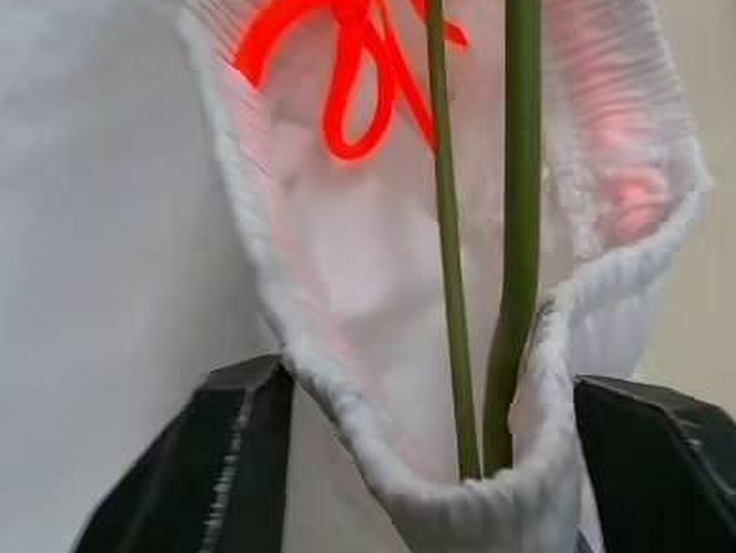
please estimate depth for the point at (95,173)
221 mm
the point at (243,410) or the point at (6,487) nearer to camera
the point at (243,410)
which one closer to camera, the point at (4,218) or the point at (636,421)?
the point at (636,421)
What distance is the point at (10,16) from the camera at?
229 mm
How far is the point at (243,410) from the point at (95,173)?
165 mm
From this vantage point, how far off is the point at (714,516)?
65 mm
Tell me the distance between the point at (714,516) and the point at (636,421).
16 mm
